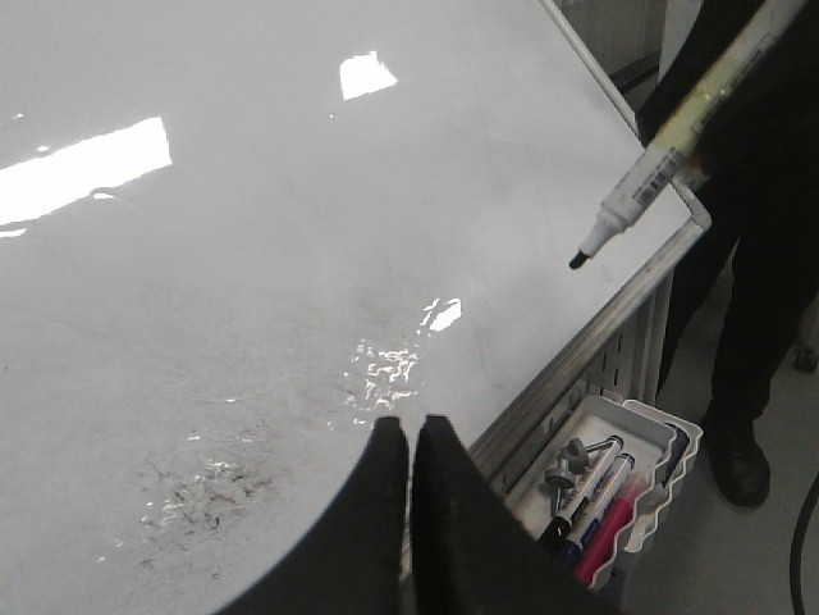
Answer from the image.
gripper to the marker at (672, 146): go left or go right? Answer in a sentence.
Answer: The marker at (672, 146) is positioned to the gripper's right.
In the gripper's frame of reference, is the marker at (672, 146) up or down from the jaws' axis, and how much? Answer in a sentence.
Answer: The vertical component of the marker at (672, 146)'s offset from the gripper axis, in the wrist image, is 36 mm up.
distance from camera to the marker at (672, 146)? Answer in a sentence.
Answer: Seen from the camera, the marker at (672, 146) lies at a depth of 239 mm.
